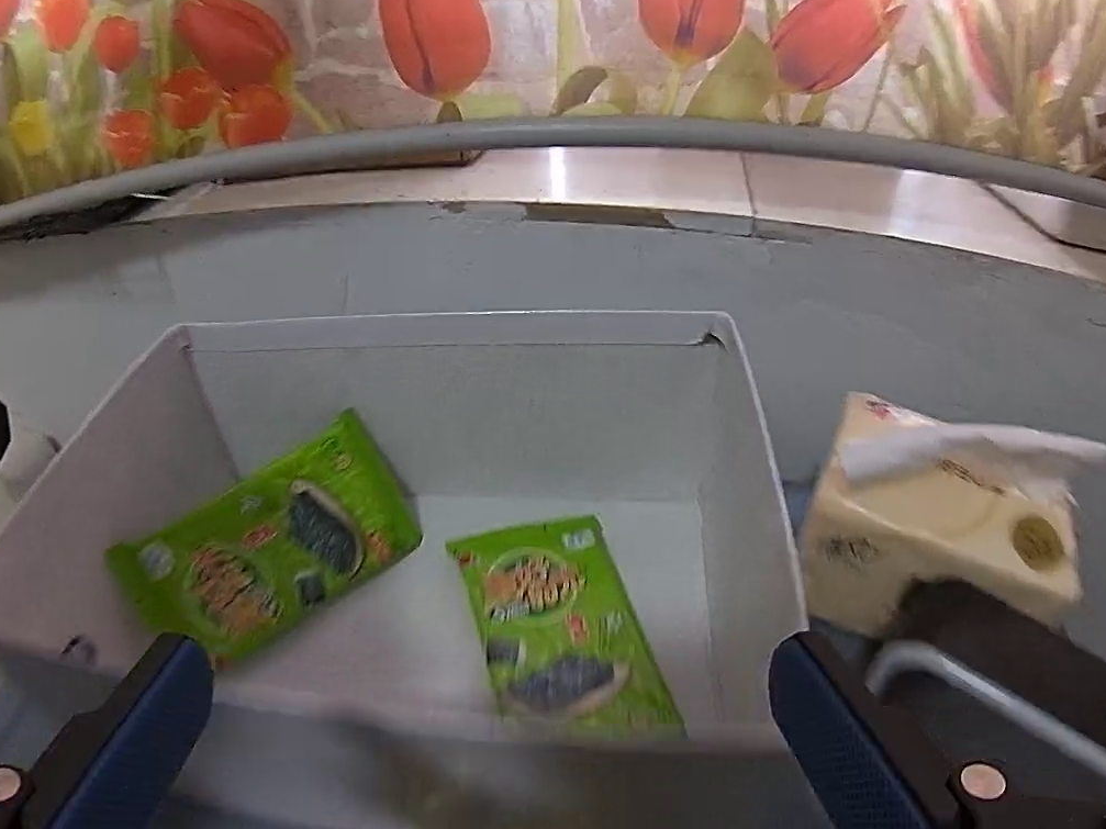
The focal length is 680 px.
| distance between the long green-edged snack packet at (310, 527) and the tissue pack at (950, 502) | 11.7 inches. |
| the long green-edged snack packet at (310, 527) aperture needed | 2.8 inches. |
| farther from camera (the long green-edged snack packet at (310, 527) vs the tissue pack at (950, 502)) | The long green-edged snack packet. |
